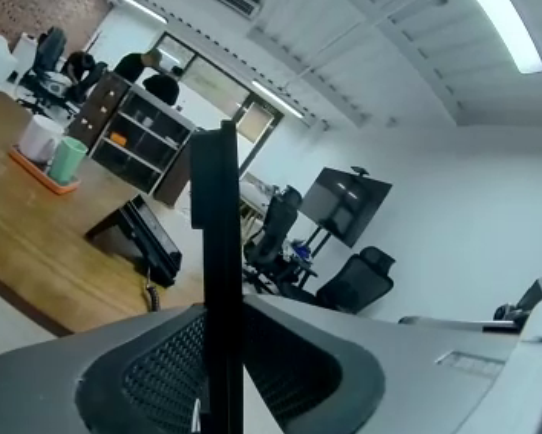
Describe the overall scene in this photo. This is a tilted view of an office with white walls, a white ceiling and bright strip lights. A wooden surface with cups and a desk phone is on the left, and black office chairs and a screen on a stand are further back. A few people are near a cabinet in the background, and dark gripper parts fill the bottom of the view.
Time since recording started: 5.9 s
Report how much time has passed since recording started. 5.9 s
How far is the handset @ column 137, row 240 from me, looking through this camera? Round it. approximately 37 centimetres
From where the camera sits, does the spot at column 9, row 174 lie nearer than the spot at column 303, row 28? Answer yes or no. yes
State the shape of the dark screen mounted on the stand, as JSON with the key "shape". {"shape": "rectangular"}
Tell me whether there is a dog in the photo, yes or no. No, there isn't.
